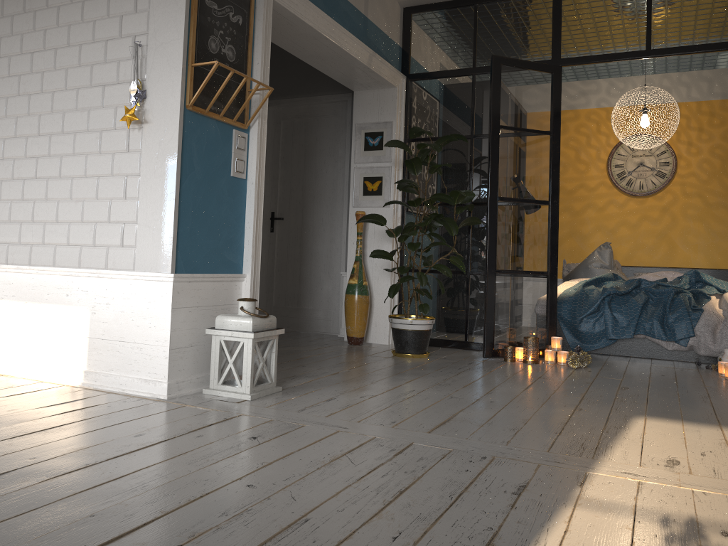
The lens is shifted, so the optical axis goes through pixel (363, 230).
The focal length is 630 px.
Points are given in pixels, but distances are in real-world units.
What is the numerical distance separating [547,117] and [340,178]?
2045 millimetres

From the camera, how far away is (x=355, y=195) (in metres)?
5.58

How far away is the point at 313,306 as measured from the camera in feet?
20.1

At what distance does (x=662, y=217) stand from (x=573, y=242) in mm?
1004

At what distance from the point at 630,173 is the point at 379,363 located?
4412mm

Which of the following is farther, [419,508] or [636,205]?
[636,205]

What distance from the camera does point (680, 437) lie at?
103 inches

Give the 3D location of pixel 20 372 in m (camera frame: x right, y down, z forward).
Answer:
(-1.87, 0.77, 3.42)

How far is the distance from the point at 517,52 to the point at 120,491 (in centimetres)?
451

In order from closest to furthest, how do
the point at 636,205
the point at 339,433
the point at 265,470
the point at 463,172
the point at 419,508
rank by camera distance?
the point at 419,508
the point at 265,470
the point at 339,433
the point at 463,172
the point at 636,205

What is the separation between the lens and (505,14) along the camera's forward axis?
5.27 m

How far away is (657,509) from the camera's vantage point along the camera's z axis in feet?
5.95

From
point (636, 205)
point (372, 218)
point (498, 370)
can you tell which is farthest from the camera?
point (636, 205)

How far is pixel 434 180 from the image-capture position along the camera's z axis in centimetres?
545

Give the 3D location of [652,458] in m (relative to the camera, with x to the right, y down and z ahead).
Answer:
(1.06, 0.84, 2.31)

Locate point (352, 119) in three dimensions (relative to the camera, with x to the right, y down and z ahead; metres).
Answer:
(-0.10, -1.00, 5.65)

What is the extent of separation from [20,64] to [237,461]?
107 inches

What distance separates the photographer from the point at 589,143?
7457mm

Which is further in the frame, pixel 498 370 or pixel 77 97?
pixel 498 370

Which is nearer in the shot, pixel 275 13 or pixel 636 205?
pixel 275 13

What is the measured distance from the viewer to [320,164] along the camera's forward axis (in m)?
6.19

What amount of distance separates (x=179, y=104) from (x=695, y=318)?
4111 mm

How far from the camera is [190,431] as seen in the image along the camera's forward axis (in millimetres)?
2443
